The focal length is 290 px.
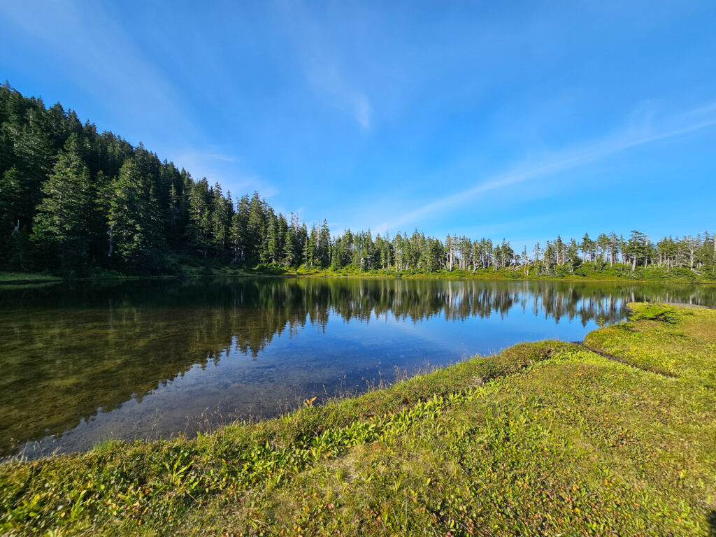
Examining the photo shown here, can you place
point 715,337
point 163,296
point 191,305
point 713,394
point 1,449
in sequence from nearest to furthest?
point 1,449 → point 713,394 → point 715,337 → point 191,305 → point 163,296

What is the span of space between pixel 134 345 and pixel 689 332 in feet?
134

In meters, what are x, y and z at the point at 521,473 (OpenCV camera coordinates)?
(3.61, 4.54, 6.34)

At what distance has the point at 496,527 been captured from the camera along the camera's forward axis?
4969mm

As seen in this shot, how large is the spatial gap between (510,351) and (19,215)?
8418 centimetres

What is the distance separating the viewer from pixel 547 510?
537 centimetres

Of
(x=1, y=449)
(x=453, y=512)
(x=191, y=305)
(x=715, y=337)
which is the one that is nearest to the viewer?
(x=453, y=512)

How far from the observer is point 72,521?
4617 mm

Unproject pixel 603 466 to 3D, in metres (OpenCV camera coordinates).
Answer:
(5.65, 4.56, 6.59)

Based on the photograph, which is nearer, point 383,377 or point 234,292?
point 383,377

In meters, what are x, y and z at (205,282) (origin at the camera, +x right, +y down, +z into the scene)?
(-38.96, 3.48, 73.06)

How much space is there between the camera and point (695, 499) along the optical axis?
18.7ft

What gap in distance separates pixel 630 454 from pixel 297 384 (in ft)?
39.0

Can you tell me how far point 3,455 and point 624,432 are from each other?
674 inches

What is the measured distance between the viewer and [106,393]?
11969 mm

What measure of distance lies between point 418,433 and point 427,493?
2.43 metres

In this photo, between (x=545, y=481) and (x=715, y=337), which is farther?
(x=715, y=337)

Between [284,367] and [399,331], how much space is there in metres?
12.9

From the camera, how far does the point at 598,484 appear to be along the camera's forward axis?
19.8 feet

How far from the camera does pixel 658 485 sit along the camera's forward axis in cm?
607

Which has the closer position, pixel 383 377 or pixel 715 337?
pixel 383 377

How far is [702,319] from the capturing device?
92.9 ft

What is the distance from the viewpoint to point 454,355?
64.7 ft
